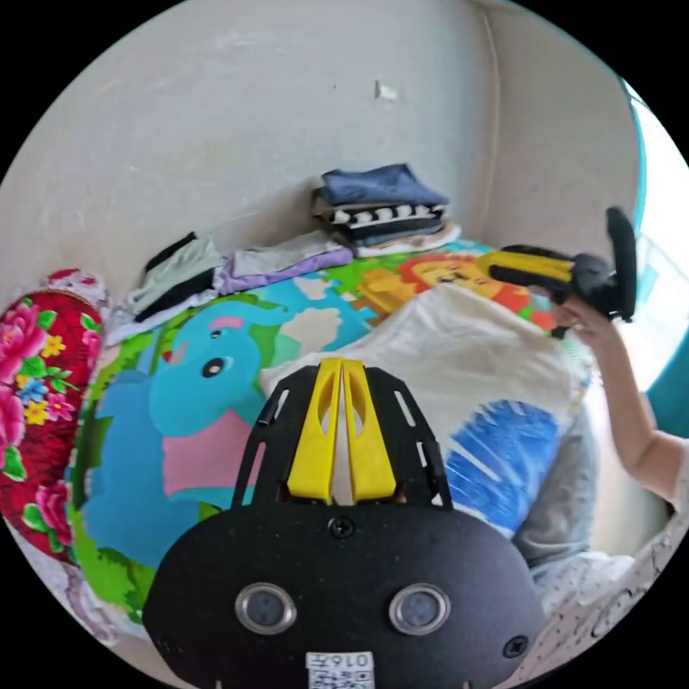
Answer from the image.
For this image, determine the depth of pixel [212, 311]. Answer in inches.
That's 22 inches.
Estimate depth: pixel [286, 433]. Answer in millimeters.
It's roughly 76 millimeters from the lens.
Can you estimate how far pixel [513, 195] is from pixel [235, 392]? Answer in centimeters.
It comes to 230 centimeters.
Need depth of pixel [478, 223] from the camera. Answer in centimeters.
Estimated at 163 centimeters.
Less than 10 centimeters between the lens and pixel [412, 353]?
no
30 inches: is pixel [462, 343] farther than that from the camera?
no
